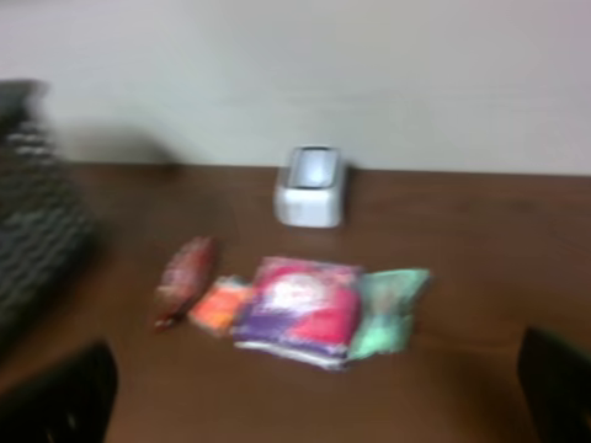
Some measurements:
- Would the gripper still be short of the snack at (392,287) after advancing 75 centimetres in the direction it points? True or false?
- false
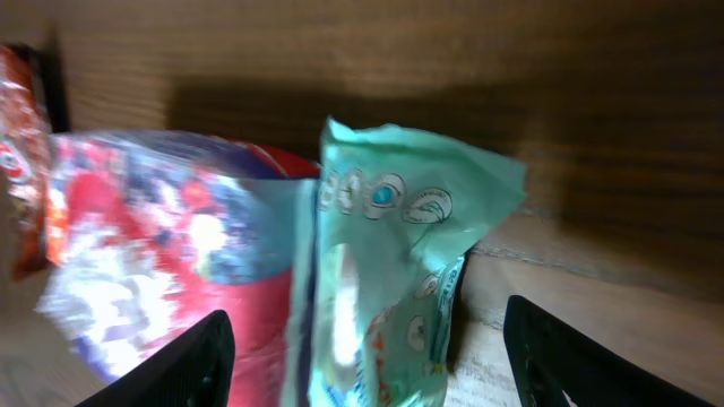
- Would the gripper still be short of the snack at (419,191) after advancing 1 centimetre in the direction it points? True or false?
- true
